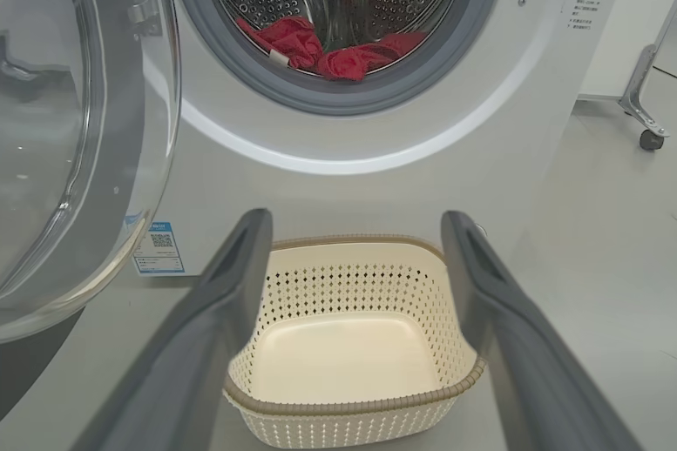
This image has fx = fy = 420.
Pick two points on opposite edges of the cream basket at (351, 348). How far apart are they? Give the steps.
Actual size: about 23.5 cm
Opposite edges: (342, 239), (360, 444)
Size in the image = sqrt((360 - 342)^2 + (444 - 239)^2) = 206 px
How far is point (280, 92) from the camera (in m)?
0.484
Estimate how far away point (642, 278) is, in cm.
75.0
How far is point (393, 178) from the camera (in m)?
0.549
